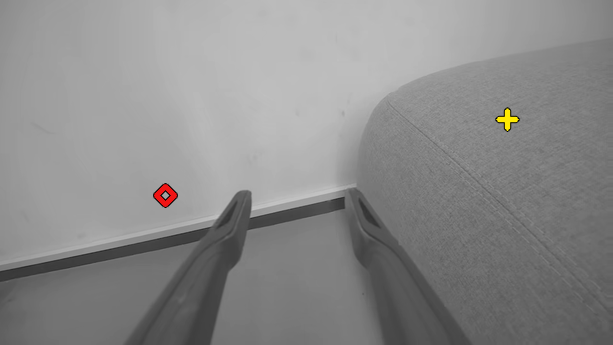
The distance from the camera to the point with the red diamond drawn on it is 50.8 centimetres.
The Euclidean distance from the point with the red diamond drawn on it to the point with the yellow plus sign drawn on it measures 57.7 centimetres.
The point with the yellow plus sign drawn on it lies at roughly 17.7 centimetres from the camera.
